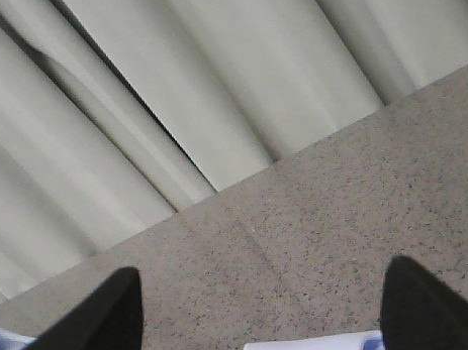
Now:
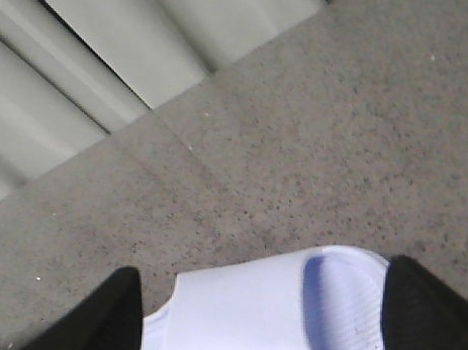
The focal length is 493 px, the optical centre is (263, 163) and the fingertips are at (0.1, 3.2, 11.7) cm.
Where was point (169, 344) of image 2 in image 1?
out of view
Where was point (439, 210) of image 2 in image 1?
out of view
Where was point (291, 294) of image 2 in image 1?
out of view
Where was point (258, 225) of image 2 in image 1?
[316, 307]
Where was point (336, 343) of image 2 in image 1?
out of view
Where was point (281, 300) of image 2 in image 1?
out of view
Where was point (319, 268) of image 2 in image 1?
out of view
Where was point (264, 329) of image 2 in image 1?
out of view
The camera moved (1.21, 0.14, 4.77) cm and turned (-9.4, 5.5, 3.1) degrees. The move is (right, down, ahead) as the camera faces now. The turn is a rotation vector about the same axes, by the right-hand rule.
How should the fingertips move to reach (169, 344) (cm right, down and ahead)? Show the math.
In image 1: out of view, so can't triangulate
Depth ~ 25.9 cm
Right of the camera = (x - centre x) * depth / focal length = (169 - 263) * 25.9 / 493 = -4.9 cm
Down from the camera = (y - centre y) * depth / focal length = (344 - 163) * 25.9 / 493 = 9.5 cm
Offset = (right, down, depth) - fingertips = (-4.9, 9.5, 25.9) - (0.1, 3.2, 11.7) = (-5.0, 6.3, 14.2) cm
Would the fingertips close on that exact spot? no
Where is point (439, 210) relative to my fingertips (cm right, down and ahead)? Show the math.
In image 1: out of view, so can't triangulate
Depth ~ 29.4 cm
Right of the camera = (x - centre x) * depth / focal length = (439 - 263) * 29.4 / 493 = 10.5 cm
Down from the camera = (y - centre y) * depth / focal length = (210 - 163) * 29.4 / 493 = 2.8 cm
Offset = (right, down, depth) - fingertips = (10.5, 2.8, 29.4) - (0.1, 3.2, 11.7) = (10.4, -0.4, 17.7) cm
Would the fingertips close on that exact spot? no
